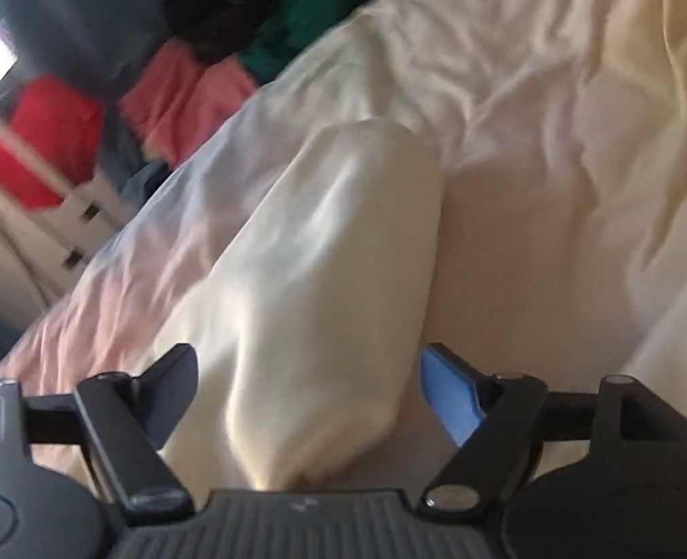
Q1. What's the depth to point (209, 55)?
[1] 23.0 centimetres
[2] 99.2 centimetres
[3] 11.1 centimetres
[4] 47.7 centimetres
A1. 2

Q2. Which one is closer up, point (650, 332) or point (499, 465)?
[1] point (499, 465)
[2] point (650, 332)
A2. 1

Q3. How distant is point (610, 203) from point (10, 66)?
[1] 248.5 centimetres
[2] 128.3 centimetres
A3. 2

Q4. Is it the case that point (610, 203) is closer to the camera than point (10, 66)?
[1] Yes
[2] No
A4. 1

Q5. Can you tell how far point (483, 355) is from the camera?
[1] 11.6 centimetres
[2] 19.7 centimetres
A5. 2

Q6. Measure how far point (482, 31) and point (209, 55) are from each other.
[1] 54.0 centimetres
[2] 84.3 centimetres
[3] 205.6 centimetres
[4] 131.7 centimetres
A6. 2

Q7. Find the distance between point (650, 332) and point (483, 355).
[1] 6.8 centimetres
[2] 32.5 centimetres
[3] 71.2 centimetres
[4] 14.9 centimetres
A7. 1

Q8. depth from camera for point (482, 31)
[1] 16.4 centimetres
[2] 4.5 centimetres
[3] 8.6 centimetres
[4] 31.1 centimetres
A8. 4

